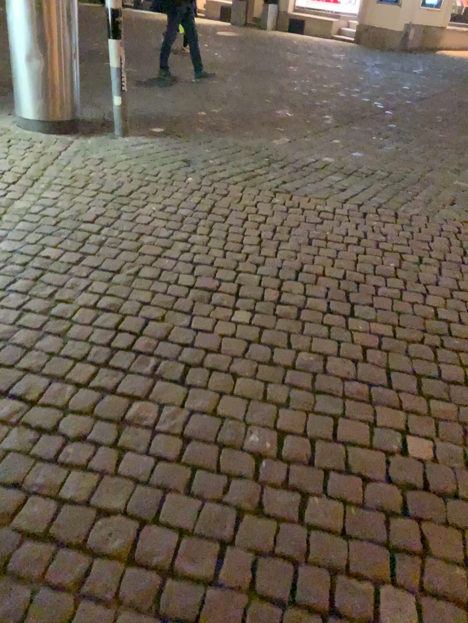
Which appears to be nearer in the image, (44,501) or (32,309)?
(44,501)

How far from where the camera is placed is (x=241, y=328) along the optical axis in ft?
7.07

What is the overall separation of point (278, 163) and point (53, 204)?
188 cm

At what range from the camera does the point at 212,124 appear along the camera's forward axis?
4926 mm

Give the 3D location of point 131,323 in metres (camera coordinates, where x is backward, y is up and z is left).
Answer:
(-2.11, -0.08, 0.41)

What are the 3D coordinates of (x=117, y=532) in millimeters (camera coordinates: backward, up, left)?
(-1318, -582, 296)

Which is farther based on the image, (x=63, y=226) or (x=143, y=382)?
(x=63, y=226)

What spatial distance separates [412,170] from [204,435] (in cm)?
343

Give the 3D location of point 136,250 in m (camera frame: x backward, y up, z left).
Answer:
(-2.65, 0.28, 0.49)

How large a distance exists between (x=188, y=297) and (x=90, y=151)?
216 centimetres

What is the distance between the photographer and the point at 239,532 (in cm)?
135

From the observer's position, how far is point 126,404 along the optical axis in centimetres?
173

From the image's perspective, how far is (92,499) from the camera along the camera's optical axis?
1398 millimetres

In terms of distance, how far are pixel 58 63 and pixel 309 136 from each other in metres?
2.28

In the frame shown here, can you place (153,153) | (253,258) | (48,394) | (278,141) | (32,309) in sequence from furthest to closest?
1. (278,141)
2. (153,153)
3. (253,258)
4. (32,309)
5. (48,394)

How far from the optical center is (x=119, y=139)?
14.0 ft

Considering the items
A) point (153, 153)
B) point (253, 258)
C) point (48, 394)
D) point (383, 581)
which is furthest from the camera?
point (153, 153)

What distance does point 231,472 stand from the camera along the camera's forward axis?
1519 mm

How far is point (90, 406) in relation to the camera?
170cm

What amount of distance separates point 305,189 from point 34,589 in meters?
3.05

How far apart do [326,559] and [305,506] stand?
160 mm

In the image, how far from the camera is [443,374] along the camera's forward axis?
6.57ft

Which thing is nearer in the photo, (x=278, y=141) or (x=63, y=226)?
(x=63, y=226)
